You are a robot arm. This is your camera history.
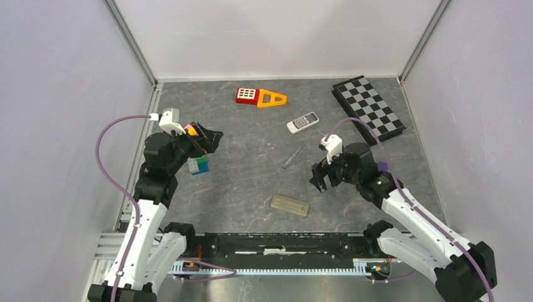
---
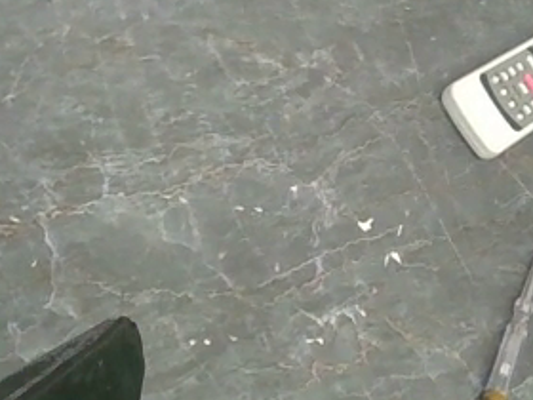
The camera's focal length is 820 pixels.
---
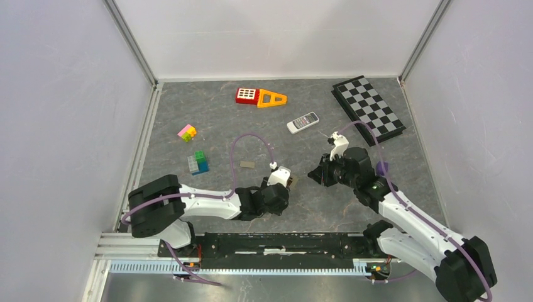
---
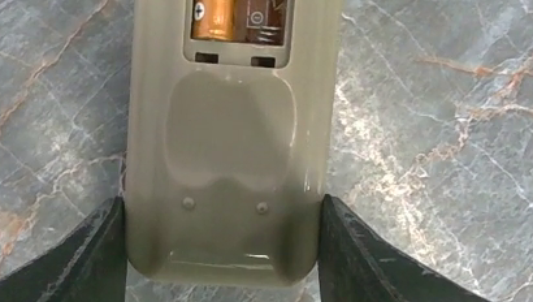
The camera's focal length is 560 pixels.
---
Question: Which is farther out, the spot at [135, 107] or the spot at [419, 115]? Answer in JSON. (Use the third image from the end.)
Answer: {"answer": "spot at [419, 115]"}

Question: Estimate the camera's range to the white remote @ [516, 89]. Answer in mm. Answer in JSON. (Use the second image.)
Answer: {"answer_mm": 533}

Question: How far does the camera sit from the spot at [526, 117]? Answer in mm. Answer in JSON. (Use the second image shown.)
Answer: {"answer_mm": 528}

